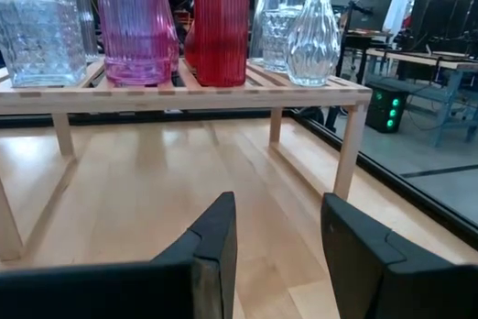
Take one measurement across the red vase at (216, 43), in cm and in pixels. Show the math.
True size ≈ 5.0 cm
Edge pixels: (196, 43), (246, 43)
Apparent size = 246 - 196 = 50 px
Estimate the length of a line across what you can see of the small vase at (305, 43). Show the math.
True size ≈ 5.5 cm
Edge pixels: (287, 43), (339, 43)
Apparent size = 339 - 287 = 52 px
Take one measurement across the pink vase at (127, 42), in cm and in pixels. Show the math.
True size ≈ 6.2 cm
Edge pixels: (103, 42), (170, 42)
Apparent size = 170 - 103 = 67 px
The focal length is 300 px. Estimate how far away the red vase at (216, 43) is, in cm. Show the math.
Depth = focal length * true size / apparent size = 300 * 5.0 / 50 = 30.0 cm
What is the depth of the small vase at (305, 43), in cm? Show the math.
Depth = focal length * true size / apparent size = 300 * 5.5 / 52 = 31.7 cm
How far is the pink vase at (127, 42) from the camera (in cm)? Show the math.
Depth = focal length * true size / apparent size = 300 * 6.2 / 67 = 27.8 cm
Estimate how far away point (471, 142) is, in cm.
347.0
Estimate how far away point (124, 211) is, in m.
0.367
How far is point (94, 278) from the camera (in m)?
0.035
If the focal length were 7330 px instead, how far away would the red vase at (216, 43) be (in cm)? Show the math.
Depth = focal length * true size / apparent size = 7330 * 5.0 / 50 = 733.0 cm
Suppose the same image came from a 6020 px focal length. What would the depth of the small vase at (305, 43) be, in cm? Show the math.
Depth = focal length * true size / apparent size = 6020 * 5.5 / 52 = 636.7 cm
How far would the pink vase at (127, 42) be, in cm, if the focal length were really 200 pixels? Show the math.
Depth = focal length * true size / apparent size = 200 * 6.2 / 67 = 18.5 cm
